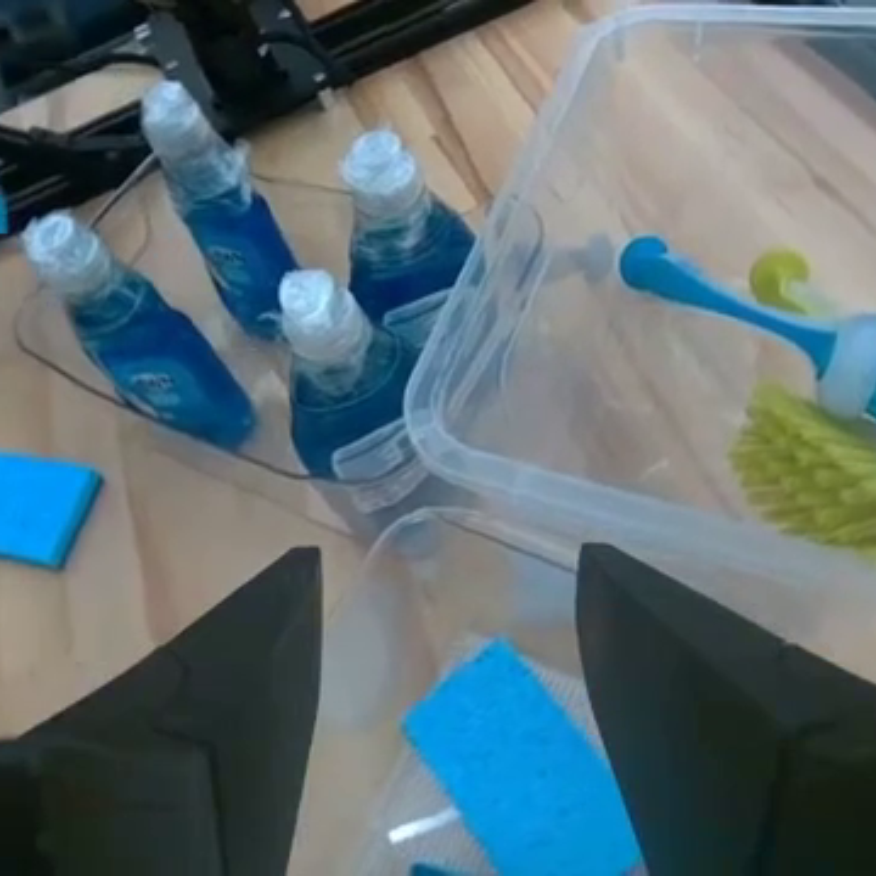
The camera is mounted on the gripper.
What's the lateral misalignment of the blue sponge at (524, 777) relative to the jaws? Reply in plain English.
The off-center distance of the blue sponge at (524, 777) from the gripper centerline is 0.050 m to the right.

Where is the blue sponge at (524, 777) vertically relative to where my hand is pointing, in the wrist camera image? Reply in plain English.
In the gripper frame, the vertical correction needed to align with the blue sponge at (524, 777) is 0.191 m down.

Along the gripper's pointing direction, how far is the fingertip plane from the blue sponge at (524, 777)? Reply in plain English.
The remaining forward travel before the fingers are even with the blue sponge at (524, 777) is 0.164 m.

